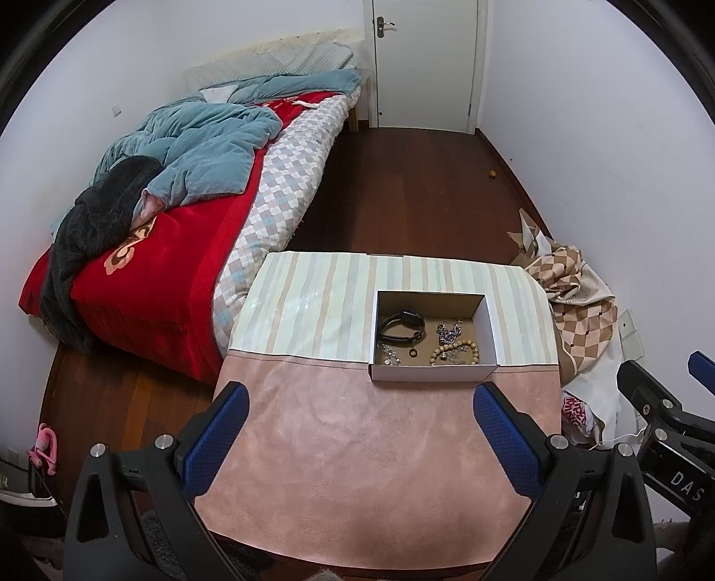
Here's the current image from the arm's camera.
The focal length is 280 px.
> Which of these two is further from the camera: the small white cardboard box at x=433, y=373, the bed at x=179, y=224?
bed
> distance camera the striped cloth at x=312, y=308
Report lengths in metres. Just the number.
0.479
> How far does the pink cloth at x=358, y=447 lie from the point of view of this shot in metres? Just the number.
0.347
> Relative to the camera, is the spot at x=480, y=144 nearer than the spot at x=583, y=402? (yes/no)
No
